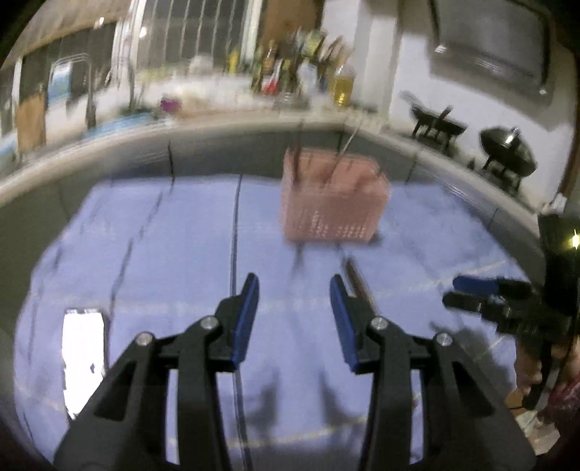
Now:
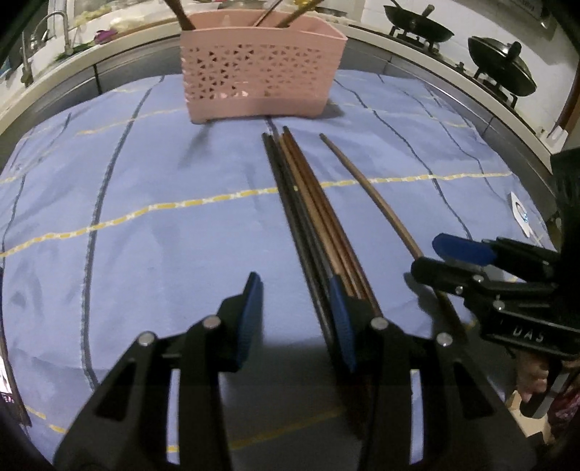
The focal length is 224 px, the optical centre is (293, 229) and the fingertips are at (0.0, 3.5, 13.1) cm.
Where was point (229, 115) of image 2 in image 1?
[312, 238]
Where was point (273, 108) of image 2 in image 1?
[340, 238]
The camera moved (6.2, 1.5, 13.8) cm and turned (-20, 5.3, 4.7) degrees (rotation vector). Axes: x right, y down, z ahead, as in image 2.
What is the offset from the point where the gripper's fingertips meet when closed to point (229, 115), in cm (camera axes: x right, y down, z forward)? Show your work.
Match in image 1: (312, 238)
Lens distortion: too large to triangulate
Depth ≈ 20.6 cm
Right of the camera ≈ -6.7 cm
Down from the camera ≈ -12.0 cm
Offset = (right, down, depth) - fingertips = (-6.7, -12.0, 20.6) - (0.0, 3.5, 13.1) = (-6.7, -15.5, 7.5) cm
Would closing now pinch that exact spot? no
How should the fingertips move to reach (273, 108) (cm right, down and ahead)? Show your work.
Match in image 1: (340, 238)
Lens distortion: too large to triangulate
Depth ≈ 21.5 cm
Right of the camera ≈ -2.2 cm
Down from the camera ≈ -13.0 cm
Offset = (right, down, depth) - fingertips = (-2.2, -13.0, 21.5) - (0.0, 3.5, 13.1) = (-2.2, -16.5, 8.4) cm
Would closing now pinch that exact spot? no
